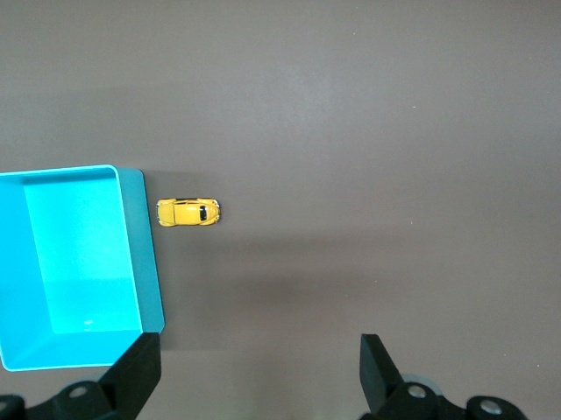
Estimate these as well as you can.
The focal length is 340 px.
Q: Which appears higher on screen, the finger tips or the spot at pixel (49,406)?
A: In the image, the finger tips appear higher than the spot at pixel (49,406).
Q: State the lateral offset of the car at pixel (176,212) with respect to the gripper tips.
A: About 0.168 m to the left, I think.
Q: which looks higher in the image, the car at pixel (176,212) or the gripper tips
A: In the image, the car at pixel (176,212) appears higher than the gripper tips.
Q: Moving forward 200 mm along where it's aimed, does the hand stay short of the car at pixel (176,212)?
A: yes
